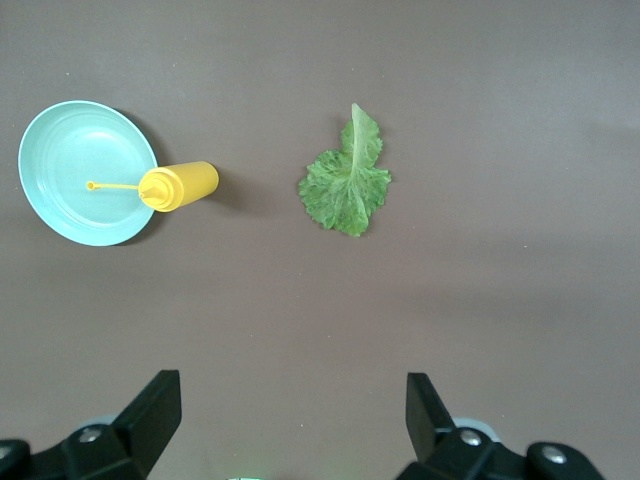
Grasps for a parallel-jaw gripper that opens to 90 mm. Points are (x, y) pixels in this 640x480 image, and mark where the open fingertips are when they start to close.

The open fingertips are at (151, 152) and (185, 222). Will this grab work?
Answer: Yes

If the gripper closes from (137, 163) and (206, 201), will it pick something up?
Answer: Yes

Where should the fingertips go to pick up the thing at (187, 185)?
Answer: [[159, 157], [179, 217]]

